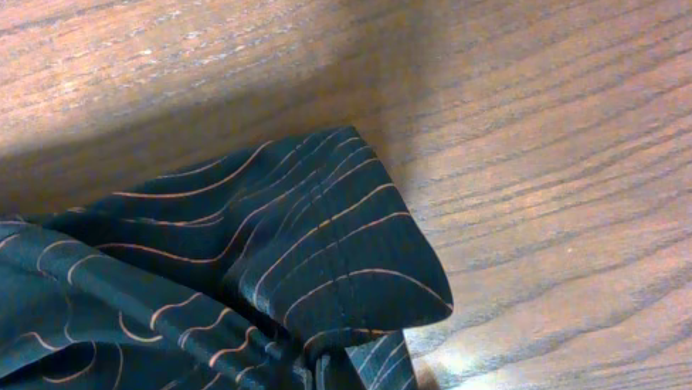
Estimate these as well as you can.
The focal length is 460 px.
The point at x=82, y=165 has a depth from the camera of 0.181 meters.
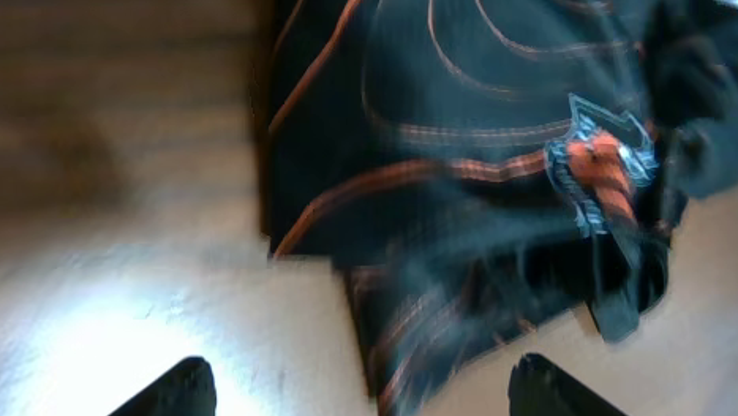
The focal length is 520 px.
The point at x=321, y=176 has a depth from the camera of 0.125 meters.
